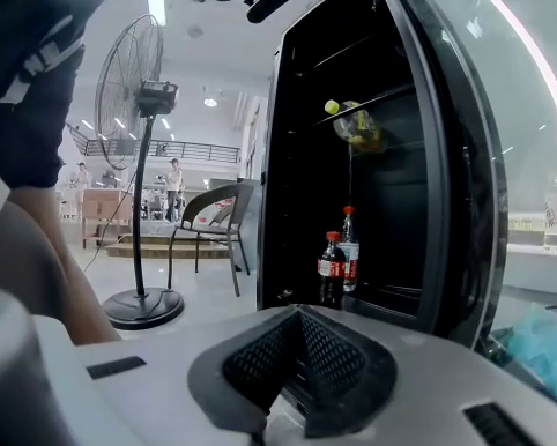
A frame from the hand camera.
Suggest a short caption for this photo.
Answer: Gripper approaching an open fridge
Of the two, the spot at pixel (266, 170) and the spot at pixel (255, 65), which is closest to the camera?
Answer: the spot at pixel (266, 170)
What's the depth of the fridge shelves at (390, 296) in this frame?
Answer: 0.379m
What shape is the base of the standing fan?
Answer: Round and flat
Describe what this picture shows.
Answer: A gripper faces an open black fridge holding two red-capped bottles and a clear item with yellow on it, with a standing fan, a chair and a few people in the bright room beyond.
